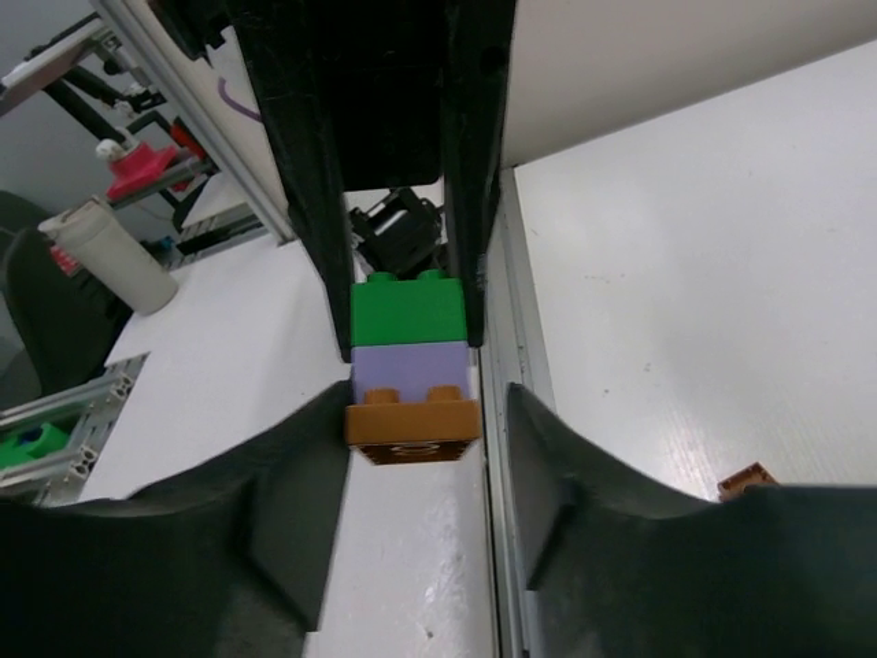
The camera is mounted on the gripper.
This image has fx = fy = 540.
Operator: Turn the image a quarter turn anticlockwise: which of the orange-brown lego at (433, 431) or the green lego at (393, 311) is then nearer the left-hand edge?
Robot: The green lego.
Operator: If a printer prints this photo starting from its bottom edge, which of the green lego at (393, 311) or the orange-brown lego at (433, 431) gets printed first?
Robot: The orange-brown lego.
